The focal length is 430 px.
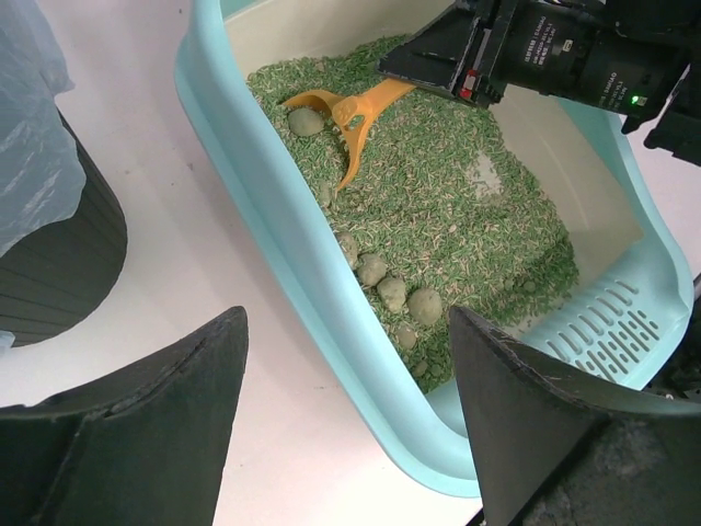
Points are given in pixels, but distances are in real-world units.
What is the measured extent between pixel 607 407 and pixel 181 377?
0.08m

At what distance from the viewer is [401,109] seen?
470 millimetres

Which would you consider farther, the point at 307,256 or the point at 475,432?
the point at 307,256

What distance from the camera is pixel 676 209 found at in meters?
0.52

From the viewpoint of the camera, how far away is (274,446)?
0.38 m

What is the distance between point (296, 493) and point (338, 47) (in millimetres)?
462

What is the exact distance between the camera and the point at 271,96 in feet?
1.45

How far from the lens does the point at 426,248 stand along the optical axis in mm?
426

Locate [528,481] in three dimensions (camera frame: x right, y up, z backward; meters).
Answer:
(0.035, -0.043, -0.084)

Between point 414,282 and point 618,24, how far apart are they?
247 mm

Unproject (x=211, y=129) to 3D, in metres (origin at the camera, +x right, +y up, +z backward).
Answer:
(-0.106, 0.100, -0.316)

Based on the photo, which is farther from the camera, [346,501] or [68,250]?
[346,501]

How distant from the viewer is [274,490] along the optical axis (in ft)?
1.21

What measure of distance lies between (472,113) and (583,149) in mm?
128

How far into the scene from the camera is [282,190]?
0.895ft

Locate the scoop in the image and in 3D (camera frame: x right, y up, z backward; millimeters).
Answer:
(351, 121), at (-3, 132, -394)

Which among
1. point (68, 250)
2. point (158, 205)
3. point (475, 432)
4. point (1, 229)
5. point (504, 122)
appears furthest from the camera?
point (504, 122)

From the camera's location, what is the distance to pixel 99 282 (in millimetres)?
352
